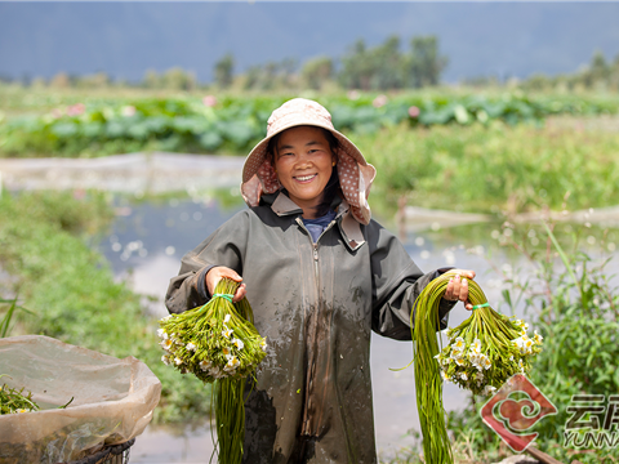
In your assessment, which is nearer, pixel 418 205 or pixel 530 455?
pixel 530 455

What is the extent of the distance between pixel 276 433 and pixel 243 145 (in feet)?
44.6

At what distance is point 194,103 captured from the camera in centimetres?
1665

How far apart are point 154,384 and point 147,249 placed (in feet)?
16.7

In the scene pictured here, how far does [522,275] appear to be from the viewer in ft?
17.3

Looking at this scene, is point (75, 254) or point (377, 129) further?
point (377, 129)

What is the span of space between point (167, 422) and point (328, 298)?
1610mm

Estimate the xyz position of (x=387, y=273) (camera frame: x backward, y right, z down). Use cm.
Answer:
(-206, 25, 13)

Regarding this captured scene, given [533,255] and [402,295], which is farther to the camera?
[533,255]

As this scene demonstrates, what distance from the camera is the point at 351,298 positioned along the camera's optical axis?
6.37 feet

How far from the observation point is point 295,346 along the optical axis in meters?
1.90

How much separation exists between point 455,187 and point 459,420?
254 inches

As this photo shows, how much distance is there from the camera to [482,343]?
1.70 m

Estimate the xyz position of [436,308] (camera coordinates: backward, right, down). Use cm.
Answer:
(-184, 37, 22)

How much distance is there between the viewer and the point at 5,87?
3908cm

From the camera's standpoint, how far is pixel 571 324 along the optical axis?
2701 mm

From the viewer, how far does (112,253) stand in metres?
6.52

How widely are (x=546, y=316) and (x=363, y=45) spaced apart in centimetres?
5531

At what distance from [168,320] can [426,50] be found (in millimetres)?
57642

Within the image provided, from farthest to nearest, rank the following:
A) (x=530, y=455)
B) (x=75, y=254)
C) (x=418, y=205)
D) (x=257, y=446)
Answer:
(x=418, y=205) → (x=75, y=254) → (x=530, y=455) → (x=257, y=446)

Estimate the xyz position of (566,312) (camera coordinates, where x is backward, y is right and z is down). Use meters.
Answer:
(-2.75, 1.10, 0.35)

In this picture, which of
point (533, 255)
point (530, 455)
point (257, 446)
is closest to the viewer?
point (257, 446)

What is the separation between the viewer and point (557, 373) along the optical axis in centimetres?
266
